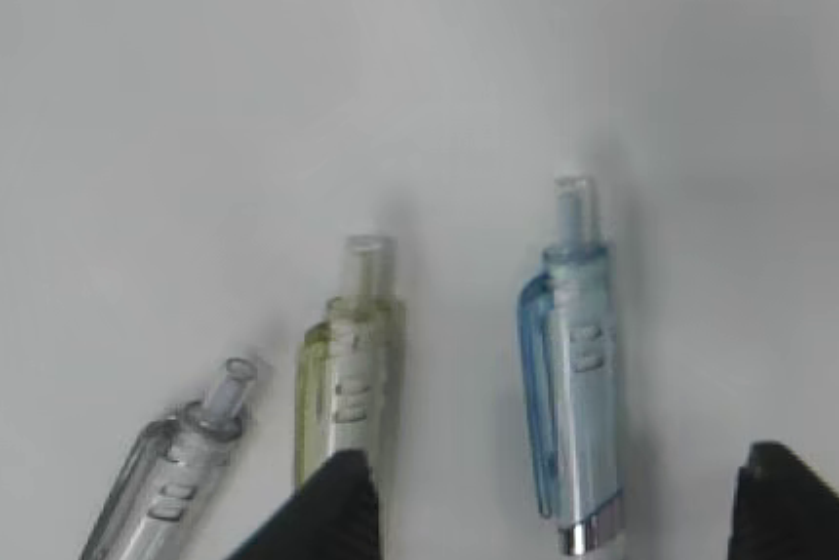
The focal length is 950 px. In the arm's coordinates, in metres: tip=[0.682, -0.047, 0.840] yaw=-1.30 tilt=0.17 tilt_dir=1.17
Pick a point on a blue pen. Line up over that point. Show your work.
Blue pen: at (568, 354)
Spot straight below the gripper: (576, 351)
Error right in the image ≈ -0.001 m
Error up in the image ≈ -0.001 m
Image right, in the arm's axes = (cos(yaw), sin(yaw)) = (cos(-1.30), sin(-1.30)) = (0.267, -0.964)
Image up, in the arm's axes = (-sin(yaw), cos(yaw)) = (0.964, 0.267)
Move = error right × image right + error up × image up = -0.001 × (0.267, -0.964) + (-0.001) × (0.964, 0.267) = (-0.001, 0.001) m
Goal = tip + move = (0.682, -0.047) + (-0.001, 0.001) = (0.681, -0.046) m
Length of the move = √((-0.001)² + 0.001²) = 0.001 m
Lined up to begin with (within 0.02 m)? 0.001 < 0.02, so yes
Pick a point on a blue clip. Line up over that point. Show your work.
Blue clip: at (535, 299)
Spot straight below the gripper: (576, 351)
Error right in the image ≈ -0.007 m
Error up in the image ≈ 0.008 m
Image right, in the arm's axes = (cos(yaw), sin(yaw)) = (cos(-1.30), sin(-1.30)) = (0.267, -0.964)
Image up, in the arm's axes = (-sin(yaw), cos(yaw)) = (0.964, 0.267)
Move = error right × image right + error up × image up = -0.007 × (0.267, -0.964) + 0.008 × (0.964, 0.267) = (0.006, 0.009) m
Goal = tip + move = (0.682, -0.047) + (0.006, 0.009) = (0.688, -0.038) m
Length of the move = √(0.006² + 0.009²) = 0.011 m
Lined up to begin with (within 0.02 m)? 0.011 < 0.02, so yes
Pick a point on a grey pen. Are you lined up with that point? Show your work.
Grey pen: at (178, 455)
Spot straight below the gripper: (576, 351)
Error right in the image ≈ -0.068 m
Error up in the image ≈ -0.021 m
Image right, in the arm's axes = (cos(yaw), sin(yaw)) = (cos(-1.30), sin(-1.30)) = (0.267, -0.964)
Image up, in the arm's axes = (-sin(yaw), cos(yaw)) = (0.964, 0.267)
Move = error right × image right + error up × image up = -0.068 × (0.267, -0.964) + (-0.021) × (0.964, 0.267) = (-0.038, 0.060) m
Goal = tip + move = (0.682, -0.047) + (-0.038, 0.060) = (0.644, 0.013) m
Length of the move = √((-0.038)² + 0.060²) = 0.071 m
Lined up (within 0.02 m)? 0.071 ≥ 0.02, so no
